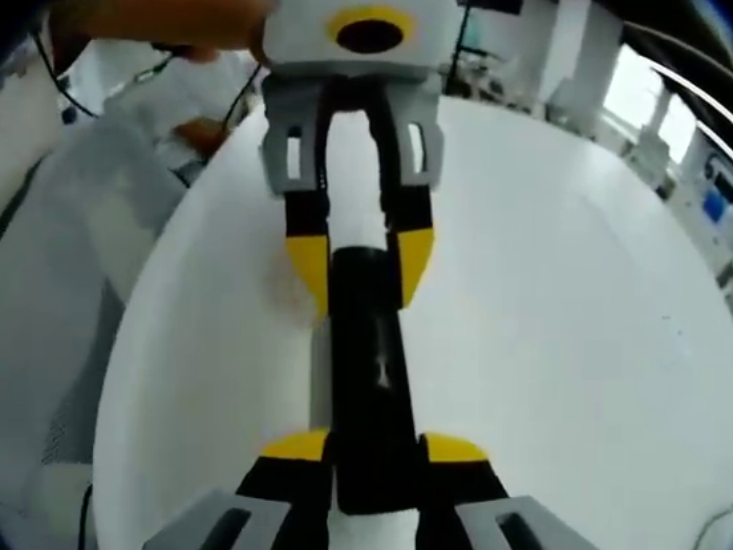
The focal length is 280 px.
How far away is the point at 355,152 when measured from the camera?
347mm

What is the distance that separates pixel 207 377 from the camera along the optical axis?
0.15m

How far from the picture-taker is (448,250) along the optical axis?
0.24 meters

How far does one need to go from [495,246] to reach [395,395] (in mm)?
190

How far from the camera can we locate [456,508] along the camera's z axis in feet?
0.17

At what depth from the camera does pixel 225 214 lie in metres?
0.26

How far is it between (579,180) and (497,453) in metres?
0.51

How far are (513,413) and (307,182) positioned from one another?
186 millimetres

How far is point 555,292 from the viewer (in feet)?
0.71

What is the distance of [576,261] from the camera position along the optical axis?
24.7 centimetres

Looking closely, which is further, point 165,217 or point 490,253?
point 165,217

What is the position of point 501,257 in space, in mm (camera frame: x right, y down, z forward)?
(124, -18, 238)

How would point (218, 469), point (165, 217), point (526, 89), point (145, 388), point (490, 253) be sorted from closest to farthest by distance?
point (218, 469) < point (145, 388) < point (490, 253) < point (165, 217) < point (526, 89)

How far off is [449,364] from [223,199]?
0.892 feet

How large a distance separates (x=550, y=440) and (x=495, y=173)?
33.5 cm

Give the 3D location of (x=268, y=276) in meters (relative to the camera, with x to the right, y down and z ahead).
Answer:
(-0.076, 0.001, 0.209)

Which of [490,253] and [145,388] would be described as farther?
[490,253]

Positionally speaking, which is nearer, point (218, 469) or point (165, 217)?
point (218, 469)

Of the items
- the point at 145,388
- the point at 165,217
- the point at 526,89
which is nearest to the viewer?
the point at 145,388

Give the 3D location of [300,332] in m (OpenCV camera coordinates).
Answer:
(-0.044, 0.038, 0.181)

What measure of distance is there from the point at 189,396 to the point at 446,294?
0.650 ft

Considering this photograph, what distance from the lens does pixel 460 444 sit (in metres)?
0.09

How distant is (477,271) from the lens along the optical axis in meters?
0.22
